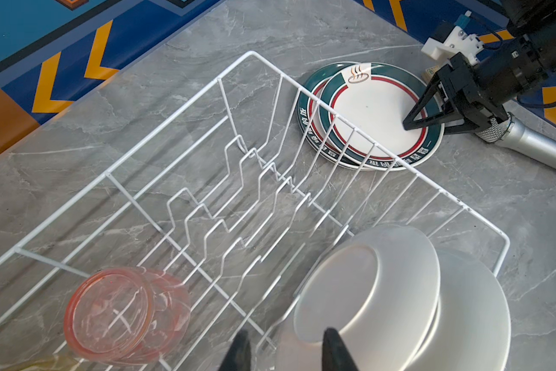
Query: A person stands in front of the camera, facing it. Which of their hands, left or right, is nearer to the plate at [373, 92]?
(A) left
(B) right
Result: A
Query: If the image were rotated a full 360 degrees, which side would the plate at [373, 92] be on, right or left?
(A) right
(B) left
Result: A
